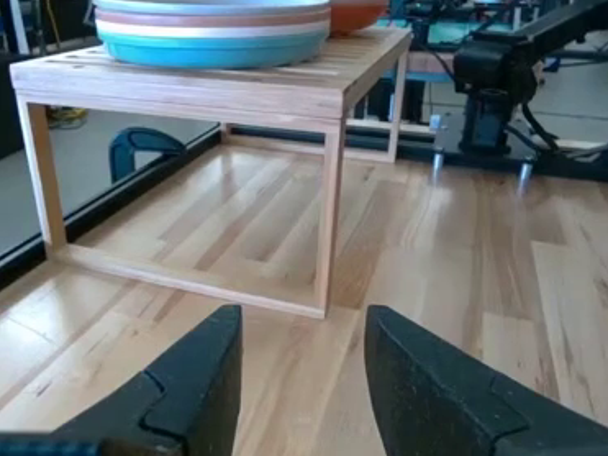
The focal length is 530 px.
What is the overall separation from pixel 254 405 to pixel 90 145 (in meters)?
3.514

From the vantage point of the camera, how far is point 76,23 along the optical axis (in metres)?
4.039

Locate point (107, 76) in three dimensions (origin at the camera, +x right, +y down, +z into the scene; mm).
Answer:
(-137, -105, 360)

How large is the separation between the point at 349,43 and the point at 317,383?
334mm

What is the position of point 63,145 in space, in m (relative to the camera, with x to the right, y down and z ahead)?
(-1.613, -0.554, 3.435)

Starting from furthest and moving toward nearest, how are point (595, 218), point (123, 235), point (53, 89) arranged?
point (595, 218) > point (123, 235) > point (53, 89)

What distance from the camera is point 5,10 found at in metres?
3.429

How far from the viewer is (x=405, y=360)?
85 millimetres

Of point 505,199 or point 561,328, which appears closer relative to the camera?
point 561,328

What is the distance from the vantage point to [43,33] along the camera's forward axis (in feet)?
12.328

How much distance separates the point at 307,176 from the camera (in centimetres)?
66.7

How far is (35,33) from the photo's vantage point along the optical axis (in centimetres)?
368.4

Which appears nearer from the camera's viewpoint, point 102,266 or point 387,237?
point 102,266

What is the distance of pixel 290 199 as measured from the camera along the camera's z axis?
0.600 m

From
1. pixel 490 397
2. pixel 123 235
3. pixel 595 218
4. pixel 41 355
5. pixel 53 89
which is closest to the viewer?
pixel 490 397

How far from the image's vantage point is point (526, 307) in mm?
423

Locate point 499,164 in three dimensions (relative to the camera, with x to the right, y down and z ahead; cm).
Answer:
(25.1, -8.2, 71.0)

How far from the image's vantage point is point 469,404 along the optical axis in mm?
68

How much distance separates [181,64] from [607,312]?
1.207 feet

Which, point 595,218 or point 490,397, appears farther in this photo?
point 595,218

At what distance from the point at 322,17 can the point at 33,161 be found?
0.829 ft

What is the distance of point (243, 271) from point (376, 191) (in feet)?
0.799

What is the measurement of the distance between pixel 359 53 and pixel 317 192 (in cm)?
19.5
